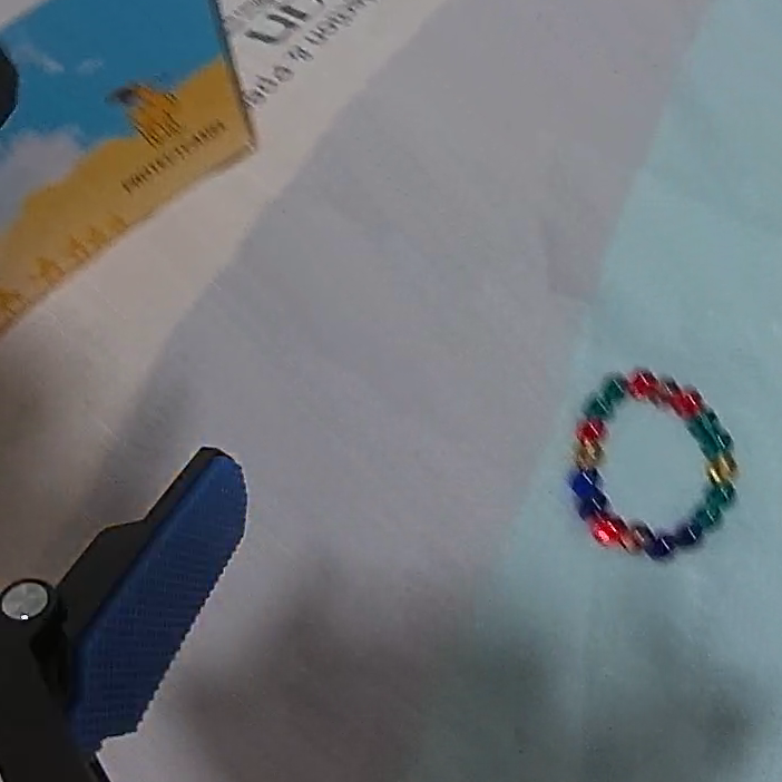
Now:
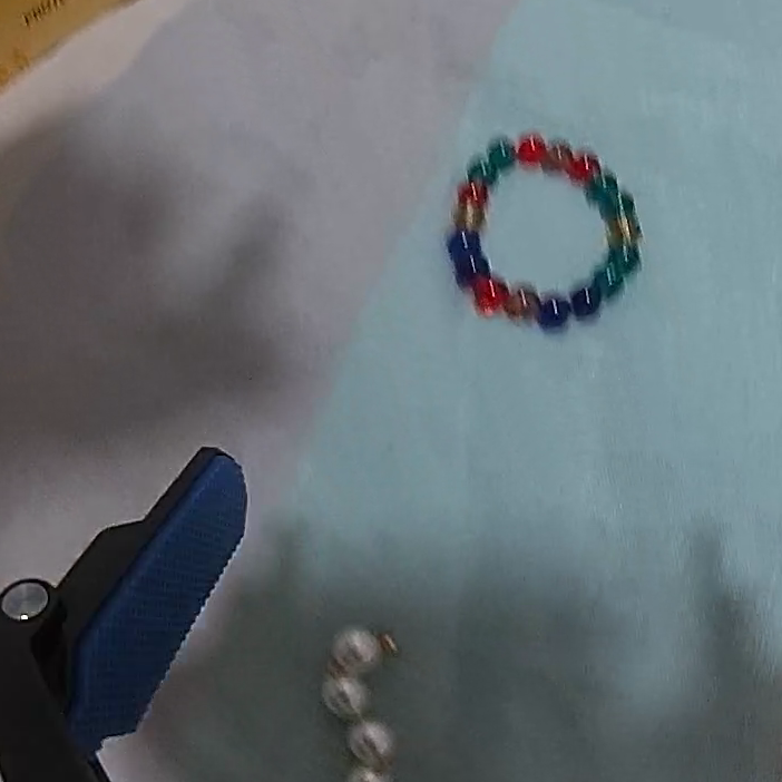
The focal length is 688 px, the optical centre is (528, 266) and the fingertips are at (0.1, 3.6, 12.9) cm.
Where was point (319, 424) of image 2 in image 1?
[458, 641]
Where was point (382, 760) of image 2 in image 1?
out of view
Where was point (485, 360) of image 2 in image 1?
[603, 584]
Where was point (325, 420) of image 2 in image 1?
[464, 637]
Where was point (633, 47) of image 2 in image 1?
[730, 261]
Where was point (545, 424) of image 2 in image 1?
[654, 640]
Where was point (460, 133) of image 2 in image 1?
[577, 362]
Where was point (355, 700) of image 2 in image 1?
out of view
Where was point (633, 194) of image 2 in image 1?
[730, 430]
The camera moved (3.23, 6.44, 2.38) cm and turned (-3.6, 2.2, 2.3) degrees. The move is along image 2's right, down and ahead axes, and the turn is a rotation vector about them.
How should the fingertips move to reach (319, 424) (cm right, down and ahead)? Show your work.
Match in image 1: (458, 641)
Lens distortion: too large to triangulate
Depth ≈ 17.5 cm
Right of the camera ≈ -5.6 cm
Down from the camera ≈ 4.2 cm
Offset = (right, down, depth) − fingertips = (-5.6, 4.2, 17.5) − (0.1, 3.6, 12.9) = (-5.7, 0.6, 4.6) cm
Would the fingertips close on that exact spot? no
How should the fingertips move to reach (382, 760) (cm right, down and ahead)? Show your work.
Match in image 1: out of view, so can't triangulate
Depth ≈ 13.0 cm
Right of the camera ≈ -3.5 cm
Down from the camera ≈ 11.8 cm
Offset = (right, down, depth) − fingertips = (-3.5, 11.8, 13.0) − (0.1, 3.6, 12.9) = (-3.6, 8.2, 0.1) cm
Would the fingertips close on that exact spot? no
